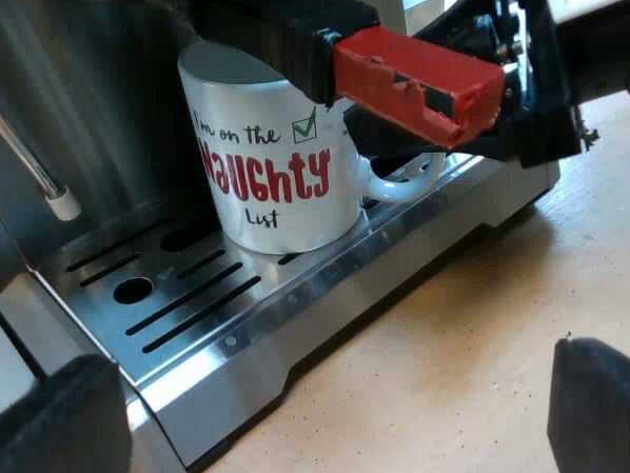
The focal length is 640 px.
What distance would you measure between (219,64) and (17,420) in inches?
8.65

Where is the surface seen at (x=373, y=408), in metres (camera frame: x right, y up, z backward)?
(0.029, -0.086, -0.317)

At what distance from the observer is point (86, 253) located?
344mm

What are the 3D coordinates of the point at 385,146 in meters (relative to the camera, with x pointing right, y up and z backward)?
(0.031, 0.039, -0.281)

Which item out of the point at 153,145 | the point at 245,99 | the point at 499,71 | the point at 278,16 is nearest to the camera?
the point at 499,71

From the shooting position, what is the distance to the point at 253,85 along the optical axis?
0.893 feet

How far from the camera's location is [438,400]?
12.44 inches

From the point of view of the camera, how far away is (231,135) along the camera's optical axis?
28.5cm

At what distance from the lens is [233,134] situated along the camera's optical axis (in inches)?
11.21

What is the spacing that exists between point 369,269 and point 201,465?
0.126 meters

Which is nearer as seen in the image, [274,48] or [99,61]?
[274,48]

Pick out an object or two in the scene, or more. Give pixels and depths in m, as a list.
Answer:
- wooden table [450,333]: 0.349 m

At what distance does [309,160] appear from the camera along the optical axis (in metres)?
0.297

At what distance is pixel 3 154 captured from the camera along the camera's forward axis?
1.013 feet

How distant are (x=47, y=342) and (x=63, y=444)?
0.744ft

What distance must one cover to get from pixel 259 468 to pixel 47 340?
0.383 ft

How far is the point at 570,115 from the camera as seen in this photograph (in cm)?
21.8

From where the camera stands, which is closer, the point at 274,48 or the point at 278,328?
the point at 274,48
